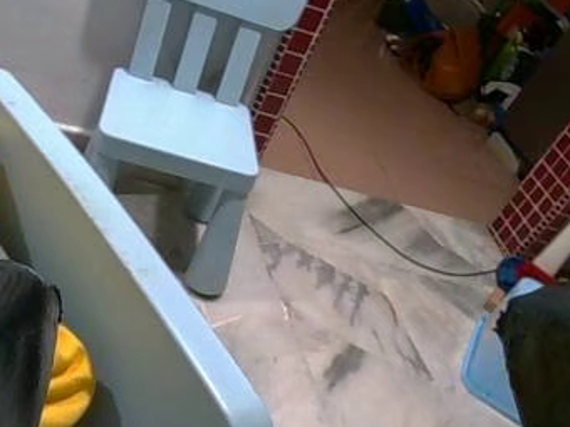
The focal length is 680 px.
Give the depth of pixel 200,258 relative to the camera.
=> Maybe 1270 mm.
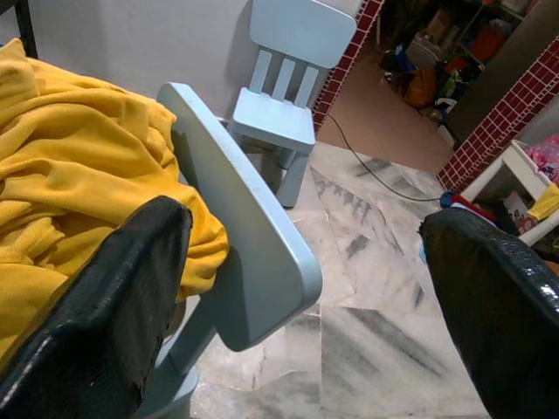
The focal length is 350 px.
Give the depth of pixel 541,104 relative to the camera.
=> Maybe 1474 mm.
